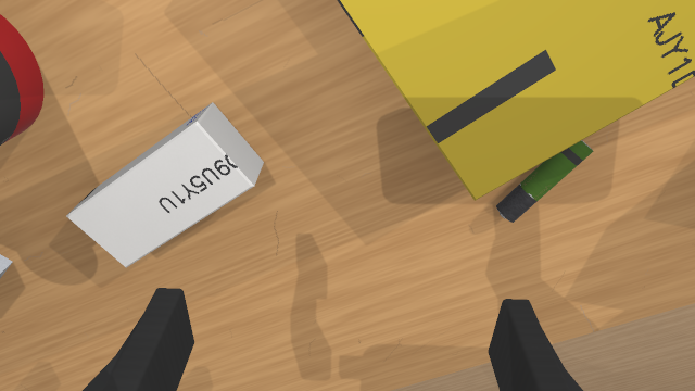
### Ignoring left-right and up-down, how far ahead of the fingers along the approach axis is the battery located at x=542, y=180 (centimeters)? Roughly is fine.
About 9 cm, forward only.

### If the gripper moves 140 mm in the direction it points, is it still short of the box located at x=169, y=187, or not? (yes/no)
No.

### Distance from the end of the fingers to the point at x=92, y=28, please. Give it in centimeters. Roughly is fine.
Close to 15 cm.

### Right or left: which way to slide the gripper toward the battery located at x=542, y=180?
I'm going with right.

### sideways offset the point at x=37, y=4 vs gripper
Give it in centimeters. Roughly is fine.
Something like 11 cm to the left.

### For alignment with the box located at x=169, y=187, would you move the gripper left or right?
Easy: left.

